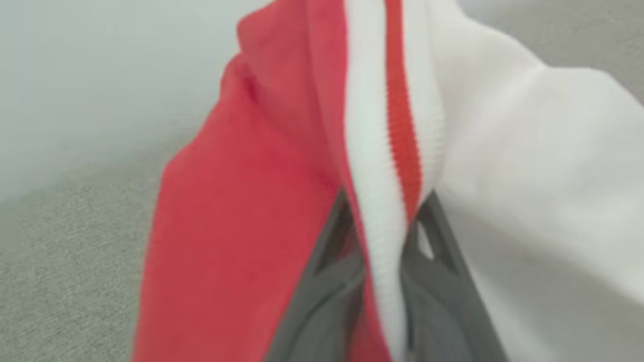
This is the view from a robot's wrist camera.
closer to viewer the point at (58, 162) vs the point at (143, 155):
The point at (143, 155).
estimated 3D distance, the point at (143, 155) to the point at (144, 34):
161 mm.
Euclidean distance the point at (117, 282) to the point at (102, 107):
256 mm.
viewer distance to the point at (84, 358):
226 mm.
range the point at (80, 212) to the point at (58, 162):
204 mm.
